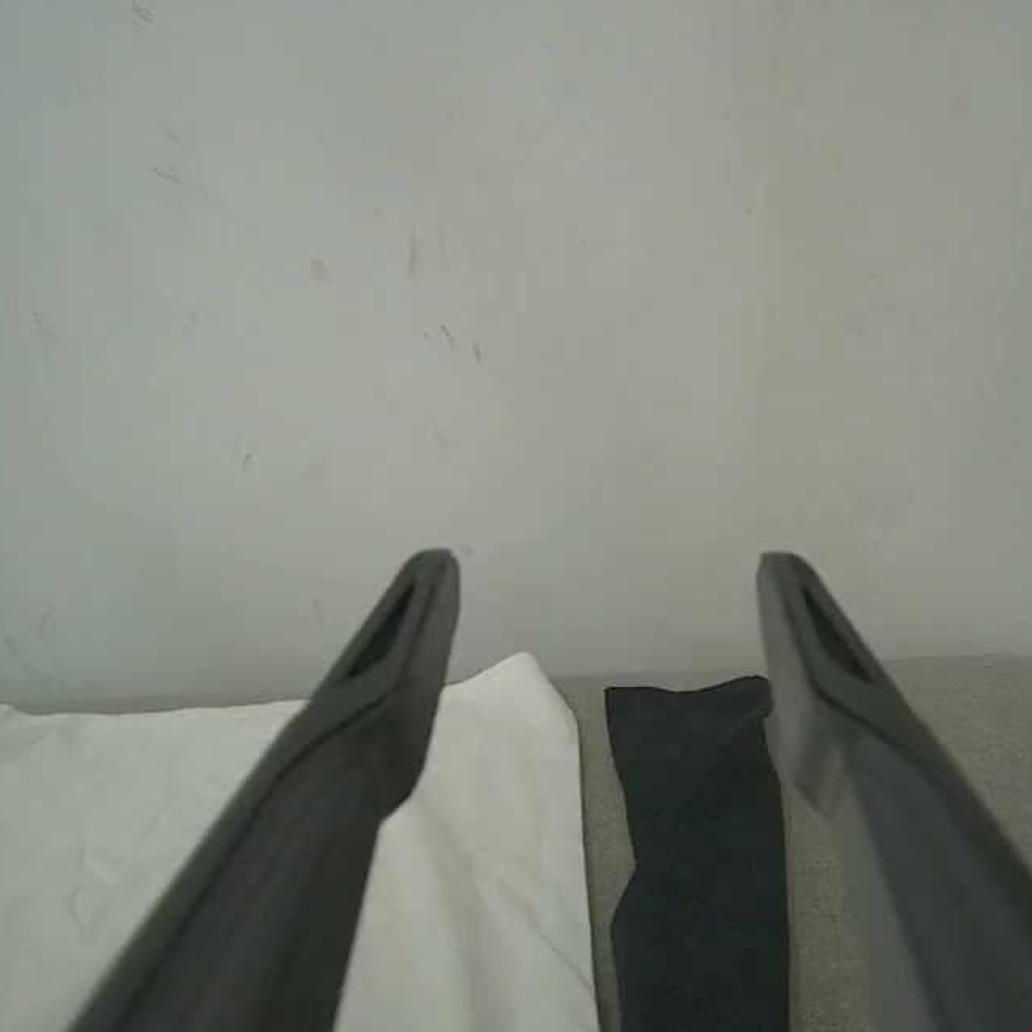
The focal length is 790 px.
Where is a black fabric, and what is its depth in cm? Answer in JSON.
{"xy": [697, 932], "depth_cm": 30.1}
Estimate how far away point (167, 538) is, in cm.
59.2
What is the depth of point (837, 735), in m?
0.08
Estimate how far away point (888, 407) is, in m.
0.55
